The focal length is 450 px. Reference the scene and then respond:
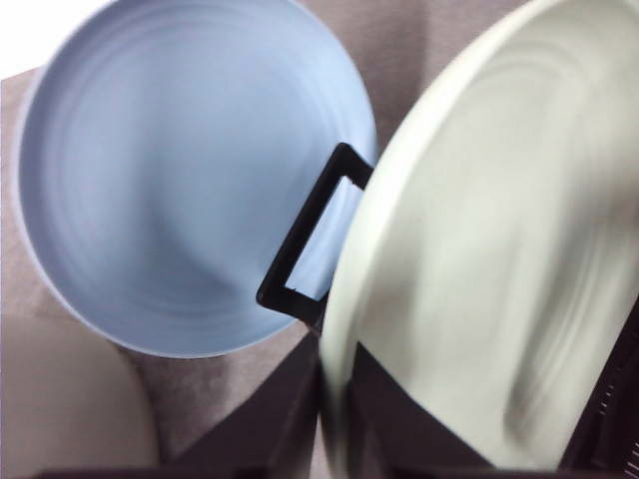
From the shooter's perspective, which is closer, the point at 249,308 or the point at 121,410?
the point at 249,308

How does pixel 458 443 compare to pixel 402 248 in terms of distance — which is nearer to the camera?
pixel 458 443

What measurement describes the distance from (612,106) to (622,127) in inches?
0.58

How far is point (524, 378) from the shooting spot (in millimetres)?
193

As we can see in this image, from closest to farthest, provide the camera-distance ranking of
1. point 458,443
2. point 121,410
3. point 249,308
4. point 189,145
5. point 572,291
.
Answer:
1. point 458,443
2. point 572,291
3. point 189,145
4. point 249,308
5. point 121,410

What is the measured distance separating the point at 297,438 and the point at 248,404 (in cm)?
1.2

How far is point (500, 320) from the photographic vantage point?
176 millimetres

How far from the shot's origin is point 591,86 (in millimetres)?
154

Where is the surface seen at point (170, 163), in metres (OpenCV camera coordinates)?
(-0.085, -0.040, 0.243)

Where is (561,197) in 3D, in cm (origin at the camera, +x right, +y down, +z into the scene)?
(9.0, -1.6, 17.5)

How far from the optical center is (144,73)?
220 millimetres

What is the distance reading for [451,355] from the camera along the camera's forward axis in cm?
16.1

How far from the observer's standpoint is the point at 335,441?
10.1 cm

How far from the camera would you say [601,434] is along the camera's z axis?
0.21m

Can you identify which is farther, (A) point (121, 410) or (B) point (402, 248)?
(A) point (121, 410)

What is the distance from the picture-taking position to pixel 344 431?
3.95 inches

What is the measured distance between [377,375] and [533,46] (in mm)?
101

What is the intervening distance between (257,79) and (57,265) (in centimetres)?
14.0

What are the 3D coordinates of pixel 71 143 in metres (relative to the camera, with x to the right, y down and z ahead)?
(-0.118, -0.044, 0.208)

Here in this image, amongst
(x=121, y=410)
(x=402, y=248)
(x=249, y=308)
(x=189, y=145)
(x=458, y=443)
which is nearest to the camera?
(x=458, y=443)

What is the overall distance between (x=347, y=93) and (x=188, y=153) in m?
0.10

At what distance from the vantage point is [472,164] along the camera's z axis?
0.14m

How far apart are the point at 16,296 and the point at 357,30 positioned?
41.7 centimetres
